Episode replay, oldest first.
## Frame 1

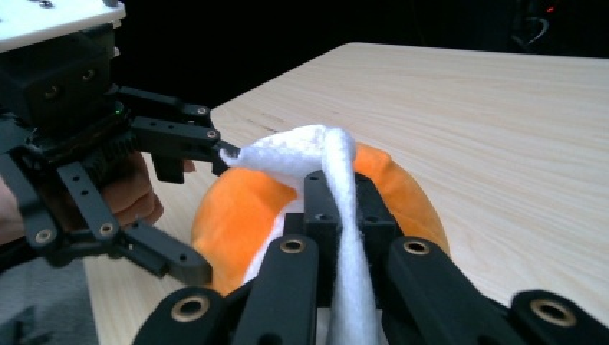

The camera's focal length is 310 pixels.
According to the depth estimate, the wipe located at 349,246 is 7.7 cm from the camera.
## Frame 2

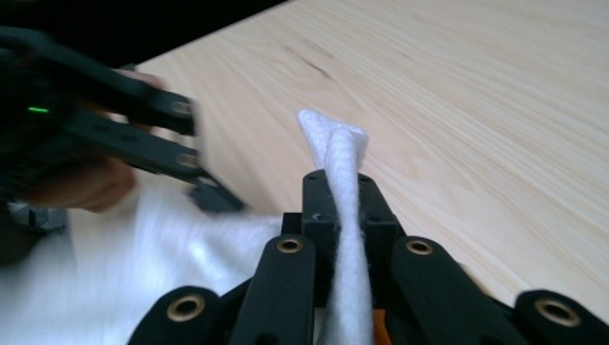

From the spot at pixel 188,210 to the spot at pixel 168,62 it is 24.5 cm.
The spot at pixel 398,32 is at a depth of 35.7 cm.
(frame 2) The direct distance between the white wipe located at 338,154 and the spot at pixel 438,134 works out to 18.0 cm.
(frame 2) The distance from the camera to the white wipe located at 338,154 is 9.9 cm.
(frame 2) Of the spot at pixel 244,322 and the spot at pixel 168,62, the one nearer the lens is the spot at pixel 244,322.
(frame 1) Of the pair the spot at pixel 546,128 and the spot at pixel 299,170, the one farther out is the spot at pixel 546,128.
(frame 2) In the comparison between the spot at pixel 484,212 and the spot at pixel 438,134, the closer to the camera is the spot at pixel 484,212.
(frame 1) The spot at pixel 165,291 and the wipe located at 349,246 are 23.3 cm apart.
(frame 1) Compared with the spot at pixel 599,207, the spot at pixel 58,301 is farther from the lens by 100.4 cm.
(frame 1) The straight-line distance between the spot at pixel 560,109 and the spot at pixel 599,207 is 14.7 cm.
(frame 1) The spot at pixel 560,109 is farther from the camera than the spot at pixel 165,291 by 6.6 cm.
